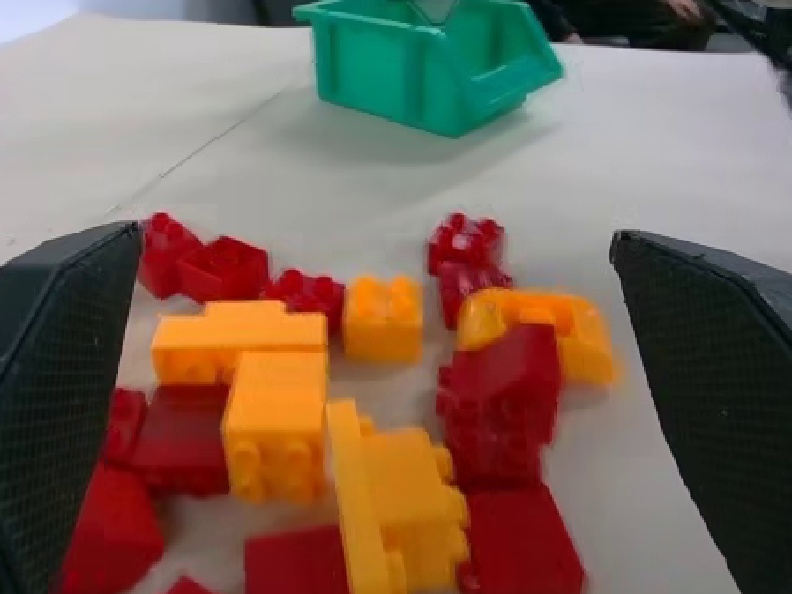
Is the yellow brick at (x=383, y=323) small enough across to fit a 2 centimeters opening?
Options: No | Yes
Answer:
No
